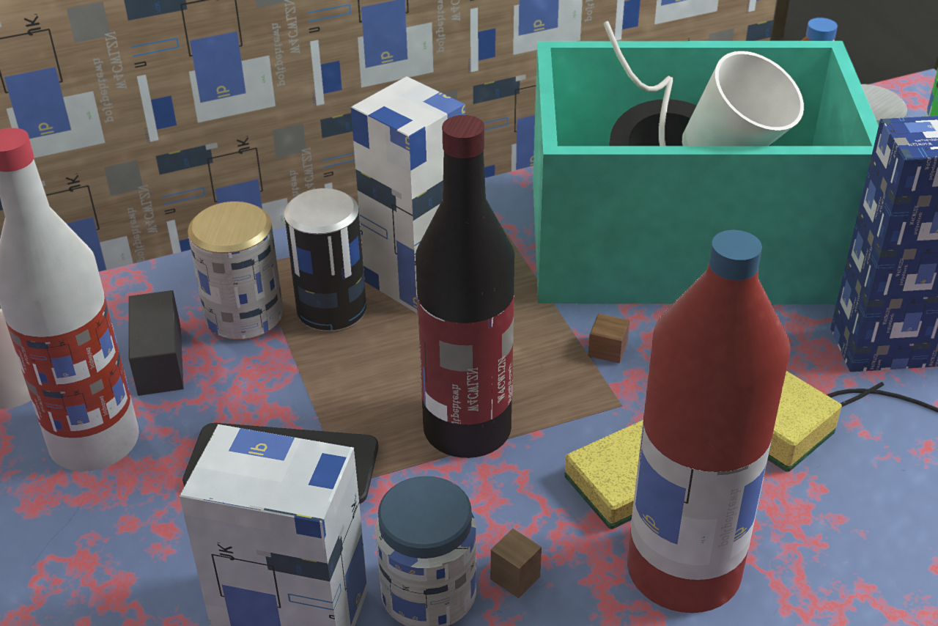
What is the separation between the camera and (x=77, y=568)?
0.974 meters

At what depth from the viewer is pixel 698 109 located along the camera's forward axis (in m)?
1.130

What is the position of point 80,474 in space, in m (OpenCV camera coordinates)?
(-0.322, 0.134, 1.048)

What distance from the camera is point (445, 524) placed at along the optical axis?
0.879m

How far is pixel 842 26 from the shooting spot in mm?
3045

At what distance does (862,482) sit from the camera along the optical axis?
1.034 m

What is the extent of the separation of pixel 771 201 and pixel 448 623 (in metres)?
0.478

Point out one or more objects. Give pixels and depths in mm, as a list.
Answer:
- can (236, 270): 1114 mm

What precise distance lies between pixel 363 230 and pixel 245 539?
1.390ft

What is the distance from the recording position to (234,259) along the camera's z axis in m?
1.106

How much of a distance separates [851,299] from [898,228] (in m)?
0.107

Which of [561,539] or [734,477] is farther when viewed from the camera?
[561,539]

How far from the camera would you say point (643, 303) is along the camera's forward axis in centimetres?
120.6

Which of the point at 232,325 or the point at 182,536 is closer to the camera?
the point at 182,536

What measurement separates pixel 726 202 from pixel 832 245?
0.374 feet

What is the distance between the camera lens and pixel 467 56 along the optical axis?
66.26 inches

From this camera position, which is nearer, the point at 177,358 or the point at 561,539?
the point at 561,539

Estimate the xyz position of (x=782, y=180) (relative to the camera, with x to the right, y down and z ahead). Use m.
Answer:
(0.276, -0.116, 1.111)
